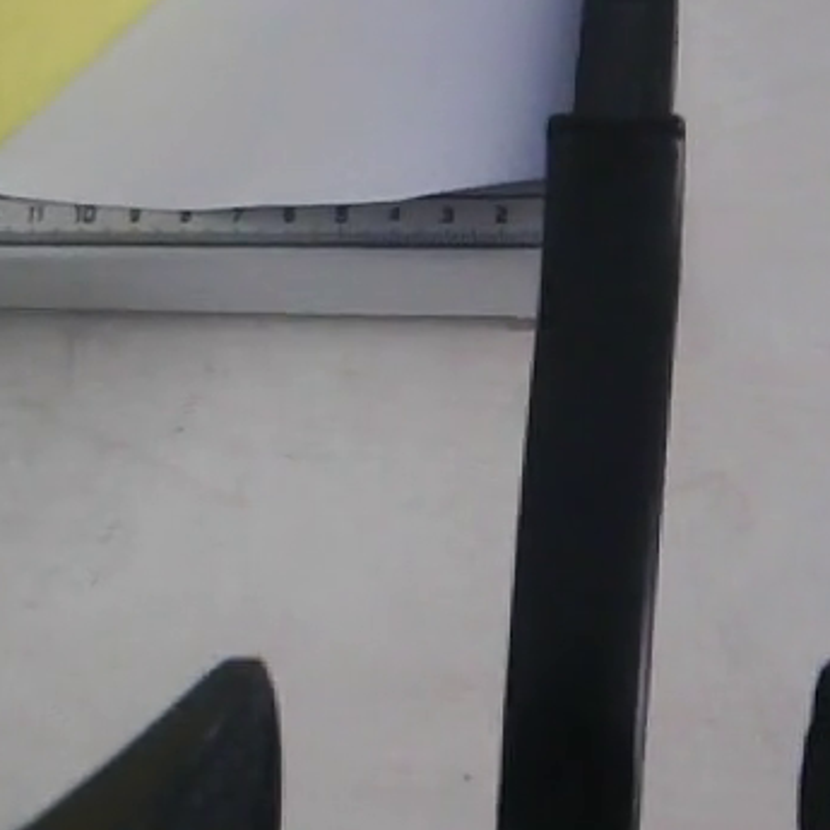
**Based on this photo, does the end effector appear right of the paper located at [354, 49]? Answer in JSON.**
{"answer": true}

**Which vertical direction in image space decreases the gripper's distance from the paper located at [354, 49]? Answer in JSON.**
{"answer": "up"}

